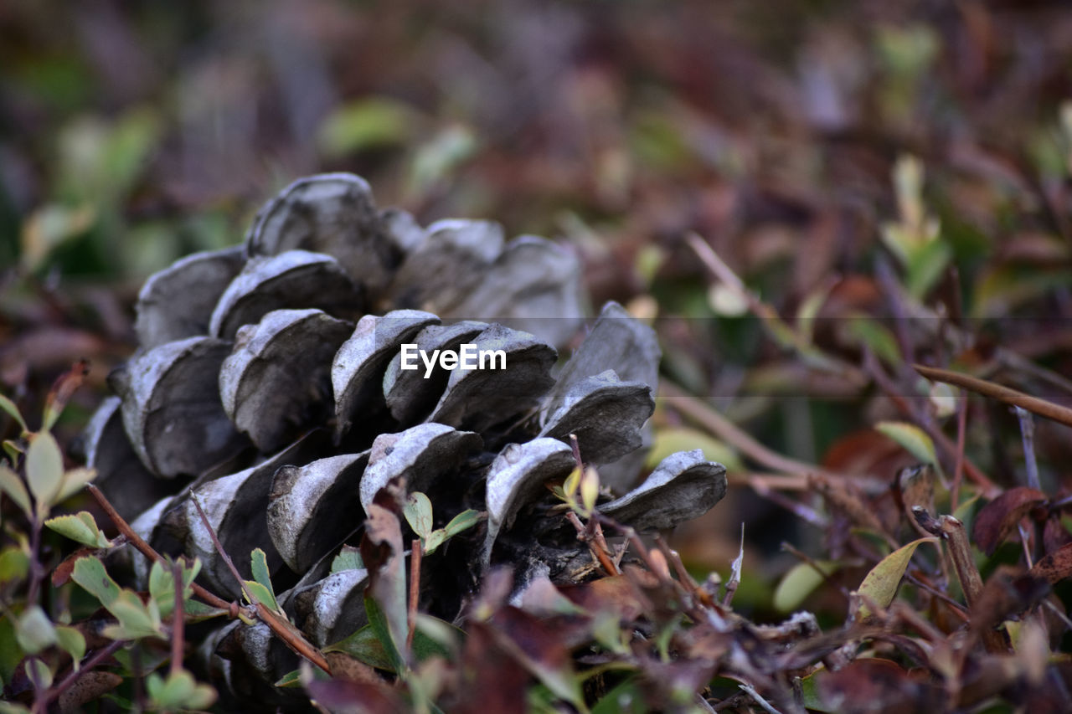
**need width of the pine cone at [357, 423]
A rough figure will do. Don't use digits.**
eight centimetres

